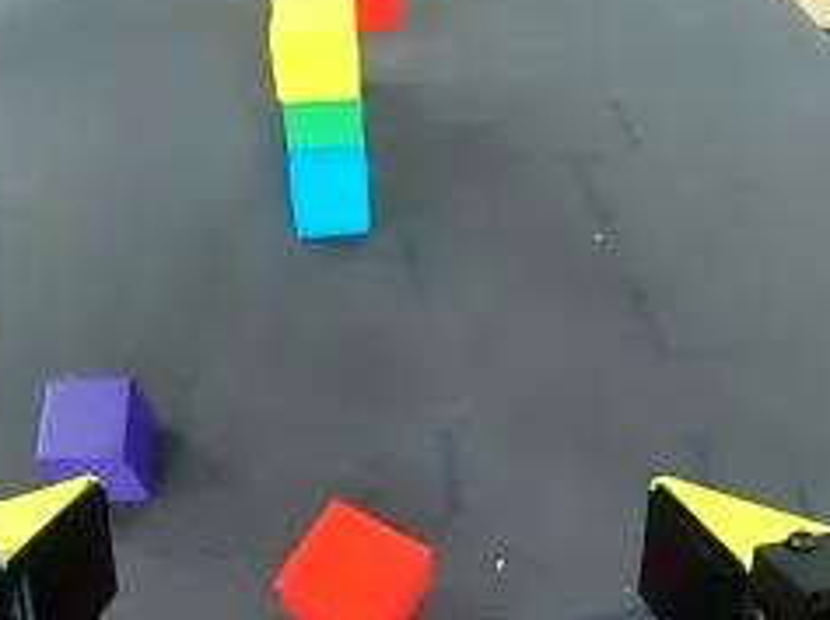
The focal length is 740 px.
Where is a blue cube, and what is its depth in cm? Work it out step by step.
Location: (330, 201)
Endpoints: (329, 148), (329, 236)
Span in the image = 236 - 148 = 88 px
Actual span ≈ 3.6 cm
Distance from the camera = focal length * actual span / span in the image = 740 * 3.6 / 88 = 30.3 cm
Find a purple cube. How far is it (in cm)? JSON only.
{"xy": [96, 429], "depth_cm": 20.2}
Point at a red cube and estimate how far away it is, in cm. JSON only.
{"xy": [355, 579], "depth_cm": 17.2}
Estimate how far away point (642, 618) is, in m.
0.187
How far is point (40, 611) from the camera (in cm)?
7.8
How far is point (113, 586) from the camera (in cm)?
10.7
